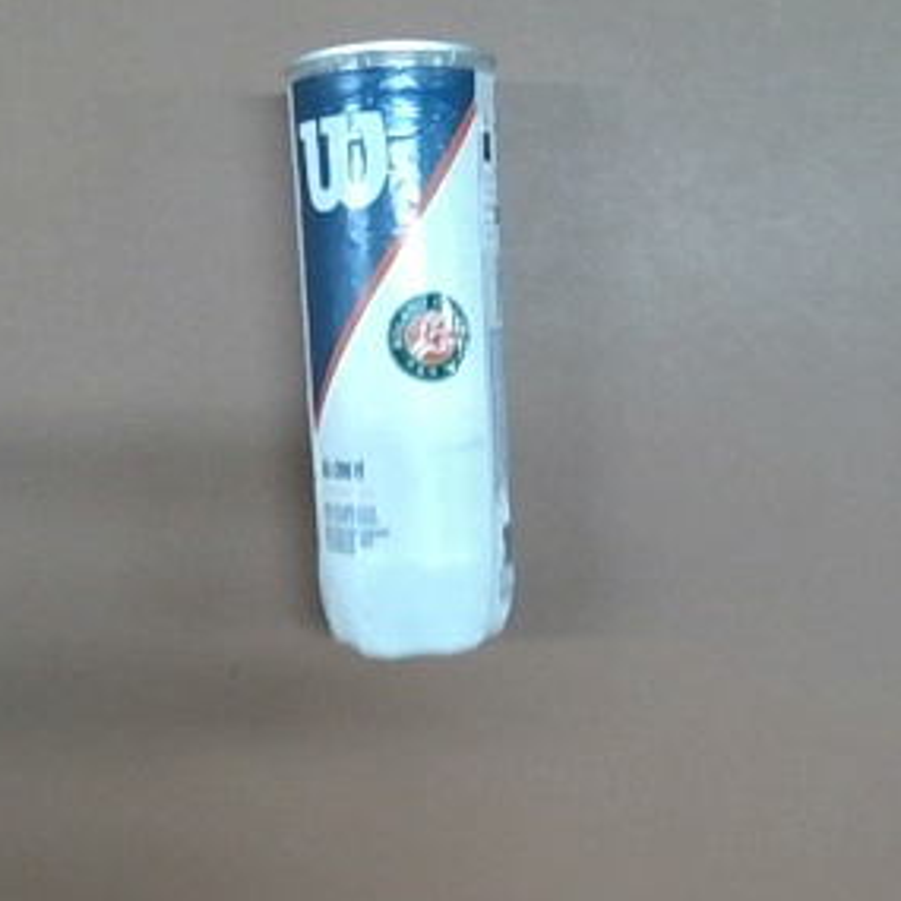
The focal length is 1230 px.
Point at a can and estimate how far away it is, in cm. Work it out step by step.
Pixel: (396, 115)
Opposite edges: (390, 41), (413, 654)
Size in the image = sqrt((413 - 390)^2 + (654 - 41)^2) = 613 px
True size: about 20.8 cm
Distance = focal length * true size / size in the image = 1230 * 20.8 / 613 = 41.7 cm
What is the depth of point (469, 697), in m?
0.53
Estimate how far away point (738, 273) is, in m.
0.48
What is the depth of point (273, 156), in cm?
47.6
